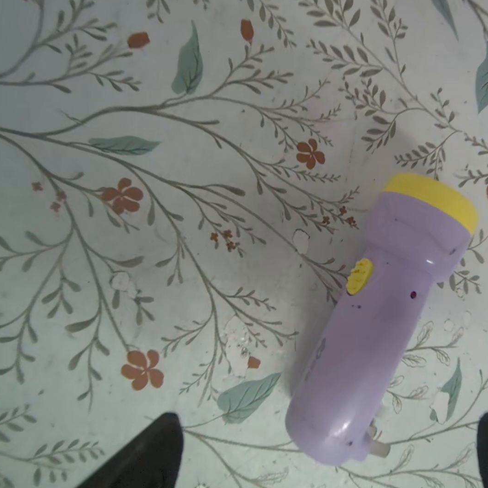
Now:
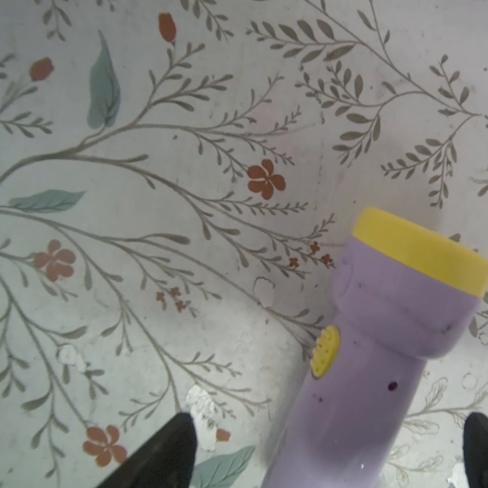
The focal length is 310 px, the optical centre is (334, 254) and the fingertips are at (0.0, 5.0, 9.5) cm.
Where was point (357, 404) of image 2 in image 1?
[387, 309]
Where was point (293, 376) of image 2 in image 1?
[318, 313]
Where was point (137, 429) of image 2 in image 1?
[176, 355]
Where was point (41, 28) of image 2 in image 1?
[143, 9]
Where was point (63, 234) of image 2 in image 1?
[135, 174]
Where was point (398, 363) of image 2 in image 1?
[418, 277]
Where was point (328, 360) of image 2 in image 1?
[364, 279]
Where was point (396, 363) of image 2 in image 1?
[416, 277]
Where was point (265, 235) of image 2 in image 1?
[305, 196]
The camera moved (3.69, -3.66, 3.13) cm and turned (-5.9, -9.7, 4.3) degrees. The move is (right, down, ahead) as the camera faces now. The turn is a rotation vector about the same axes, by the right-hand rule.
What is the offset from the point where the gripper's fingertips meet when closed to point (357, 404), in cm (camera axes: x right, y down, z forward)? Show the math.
In image 1: (387, 309)
Lens distortion: small
Without the rotation = (387, 309) rotated by (5.9, 9.7, -4.3) degrees = (445, 272)
Shift in y = 272 - 404 = -132 px
Pixels from centre = 272 - 254 = 18 px
Depth = (focal length * move down - pixels from centre * move ahead) / shift = (310 * (-3.66) - 18 * 3.13) / (-132) = (-1134.6 - 56.34) / (-132) = -1190.94 / (-132) = 9.0 cm
Right of the camera ≈ 0.7 cm
Down from the camera ≈ 4.1 cm
Offset = (right, down, depth) - fingertips = (0.7, 4.1, 9.0) - (0.0, 5.0, 9.5) = (0.7, -0.9, -0.5) cm
Would closing now pinch that exact spot? maybe
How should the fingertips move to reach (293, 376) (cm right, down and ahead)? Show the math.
In image 1: (318, 313)
Lens distortion: small
Without the rotation = (318, 313) rotated by (5.9, 9.7, -4.3) degrees = (374, 280)
Shift in y = 280 - 376 = -96 px
Pixels from centre = 280 - 254 = 26 px
Depth = (focal length * move down - pixels from centre * move ahead) / shift = (310 * (-3.66) - 26 * 3.13) / (-96) = (-1134.6 - 81.38) / (-96) = -1215.98 / (-96) = 12.7 cm
Right of the camera ≈ -1.7 cm
Down from the camera ≈ 4.6 cm
Offset = (right, down, depth) - fingertips = (-1.7, 4.6, 12.7) - (0.0, 5.0, 9.5) = (-1.7, -0.4, 3.2) cm
Would closing now pinch that exact spot? no
